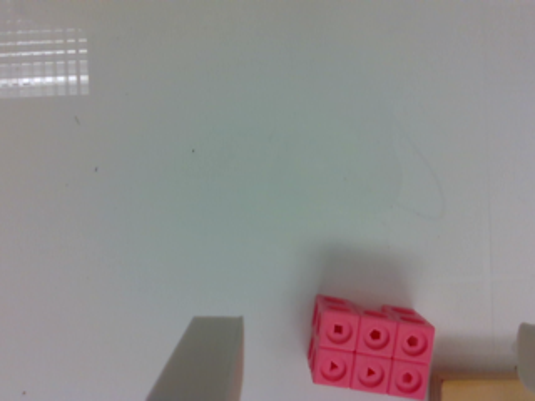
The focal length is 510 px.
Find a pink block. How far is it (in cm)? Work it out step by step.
Pixel: (370, 378)
Opposite edges: (352, 371), (389, 376)
Size in pixels = √((389 - 352)² + (376 - 371)²) = 37 px
Real size ≈ 1.9 cm
Distance from the camera = focal length × real size / size in pixels = 510 × 1.9 / 37 = 26.2 cm
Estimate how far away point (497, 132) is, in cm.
30.3
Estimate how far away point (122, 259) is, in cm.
30.5
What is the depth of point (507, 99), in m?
0.303
